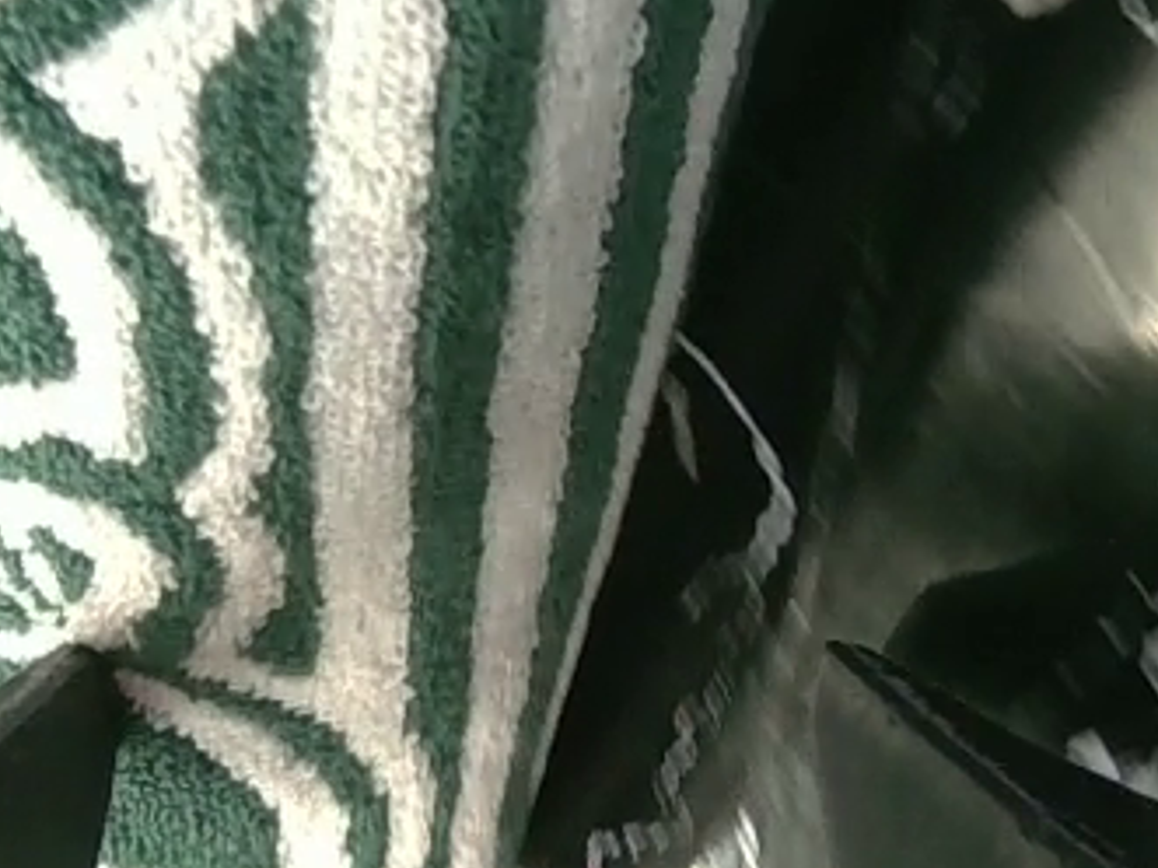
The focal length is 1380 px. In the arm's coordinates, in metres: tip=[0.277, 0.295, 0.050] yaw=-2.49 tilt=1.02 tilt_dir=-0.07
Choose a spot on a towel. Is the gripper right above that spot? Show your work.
Towel: pixel (257, 22)
Going straight down, the gripper lands at: (459, 680)
Offset right in the image ≈ 0.022 m, ignoring height (the point only appears left of the landing spot because of the viewpoint)
Offset up in the image ≈ 0.065 m
Image right, in the arm's axes = (cos(yaw), sin(yaw)) = (cos(-2.49), sin(-2.49)) = (-0.795, -0.606)
Image up, in the arm's axes = (-sin(yaw), cos(yaw)) = (0.606, -0.795)
Move = offset right · image right + offset up · image up = 0.022 · (-0.795, -0.606) + 0.065 · (0.606, -0.795) = (0.022, -0.065) m
New position = tip + move = (0.277, 0.295) + (0.022, -0.065) = (0.299, 0.230) m
Distance to move = √(0.022² + (-0.065)²) = 0.069 m
Lined up (within 0.02 m)? 0.069 ≥ 0.02, so no
